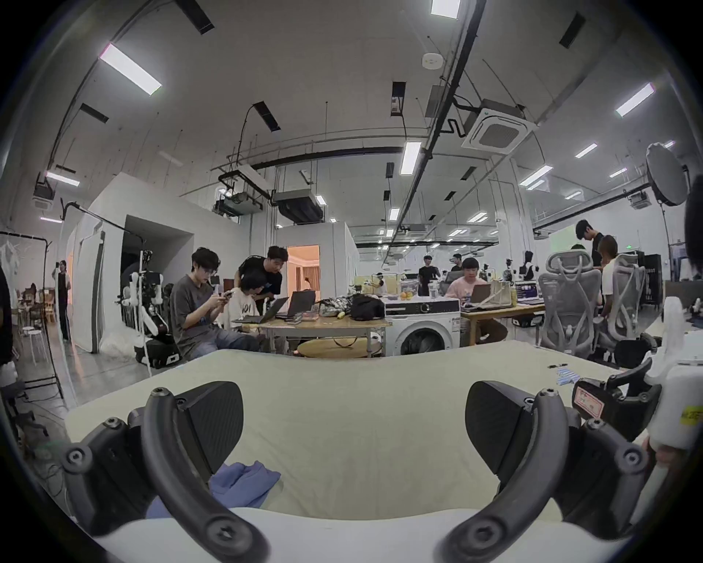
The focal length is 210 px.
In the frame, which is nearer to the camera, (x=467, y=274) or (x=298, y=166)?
(x=467, y=274)

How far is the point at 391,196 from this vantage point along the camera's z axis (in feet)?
27.886

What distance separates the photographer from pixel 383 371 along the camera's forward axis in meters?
0.917

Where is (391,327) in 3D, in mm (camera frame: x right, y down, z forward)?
(288, 326, 1458)

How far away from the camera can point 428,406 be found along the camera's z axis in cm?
56.1

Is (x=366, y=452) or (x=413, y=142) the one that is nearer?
(x=366, y=452)

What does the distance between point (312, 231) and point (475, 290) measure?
5.581 metres

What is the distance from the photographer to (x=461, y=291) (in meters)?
2.188

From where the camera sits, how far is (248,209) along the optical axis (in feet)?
17.940

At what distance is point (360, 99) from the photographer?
11.995 feet

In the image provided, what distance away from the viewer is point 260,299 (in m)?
2.325

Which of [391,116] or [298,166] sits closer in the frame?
[391,116]

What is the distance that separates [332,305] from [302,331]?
364 millimetres

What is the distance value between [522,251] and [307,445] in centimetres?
716.4

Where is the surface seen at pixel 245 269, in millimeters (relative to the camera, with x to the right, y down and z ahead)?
(-1126, -136, 2032)

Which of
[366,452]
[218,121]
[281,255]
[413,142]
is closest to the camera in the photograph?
[366,452]

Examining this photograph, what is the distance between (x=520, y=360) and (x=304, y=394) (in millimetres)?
991

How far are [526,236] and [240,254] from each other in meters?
8.815

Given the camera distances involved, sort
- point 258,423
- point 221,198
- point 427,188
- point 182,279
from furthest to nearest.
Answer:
1. point 427,188
2. point 221,198
3. point 182,279
4. point 258,423

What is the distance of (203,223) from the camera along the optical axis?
422.8 cm

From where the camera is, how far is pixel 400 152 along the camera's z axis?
354.3 cm

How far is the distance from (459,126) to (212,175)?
685.4cm

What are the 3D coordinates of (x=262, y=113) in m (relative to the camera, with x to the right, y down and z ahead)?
(-2.222, -4.185, 3.749)
